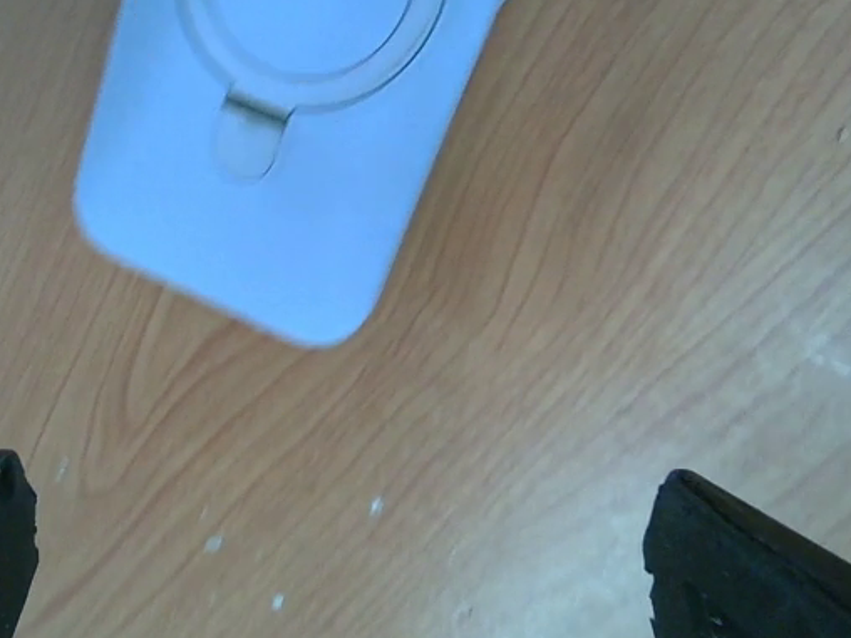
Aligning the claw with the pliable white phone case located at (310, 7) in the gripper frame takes 0.3 in to the left and 2.3 in up.
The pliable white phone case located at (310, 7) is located 3.7 in from the end effector's fingertips.
